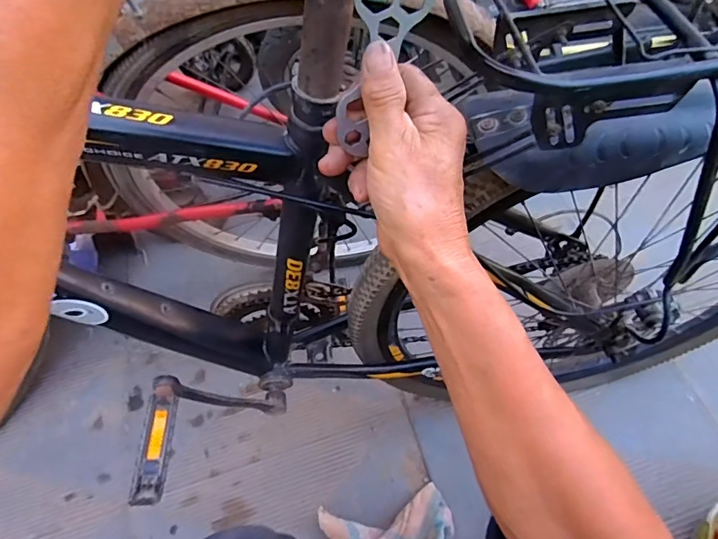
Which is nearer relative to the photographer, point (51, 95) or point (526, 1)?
point (51, 95)

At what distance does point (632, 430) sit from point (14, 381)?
2.972 ft

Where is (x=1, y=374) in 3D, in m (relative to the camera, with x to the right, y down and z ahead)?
(-0.102, 0.030, 0.151)

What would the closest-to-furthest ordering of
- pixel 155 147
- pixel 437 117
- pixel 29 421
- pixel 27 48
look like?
1. pixel 27 48
2. pixel 437 117
3. pixel 155 147
4. pixel 29 421

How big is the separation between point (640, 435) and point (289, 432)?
61.6 centimetres

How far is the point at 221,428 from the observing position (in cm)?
92.0

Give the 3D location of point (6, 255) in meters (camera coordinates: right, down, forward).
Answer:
(-0.095, -0.004, 0.142)

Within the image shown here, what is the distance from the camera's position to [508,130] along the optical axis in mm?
369

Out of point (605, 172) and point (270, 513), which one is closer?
point (605, 172)

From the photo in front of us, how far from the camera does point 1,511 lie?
2.885ft

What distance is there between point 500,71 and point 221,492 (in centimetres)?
82.2

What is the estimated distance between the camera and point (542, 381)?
273 millimetres

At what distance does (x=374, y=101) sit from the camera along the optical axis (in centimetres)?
27.3

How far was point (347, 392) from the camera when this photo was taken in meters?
0.917

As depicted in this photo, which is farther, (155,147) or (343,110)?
(155,147)

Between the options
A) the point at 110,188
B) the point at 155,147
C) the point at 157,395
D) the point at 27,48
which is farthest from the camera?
the point at 110,188

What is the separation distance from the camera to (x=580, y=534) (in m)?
0.267

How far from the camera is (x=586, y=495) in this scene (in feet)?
0.866

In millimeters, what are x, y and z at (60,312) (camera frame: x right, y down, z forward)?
(-280, 40, 489)

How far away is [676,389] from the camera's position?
82.4cm

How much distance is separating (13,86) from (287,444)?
0.832 metres

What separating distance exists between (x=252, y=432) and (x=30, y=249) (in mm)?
821

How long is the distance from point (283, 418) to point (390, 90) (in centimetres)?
75.1
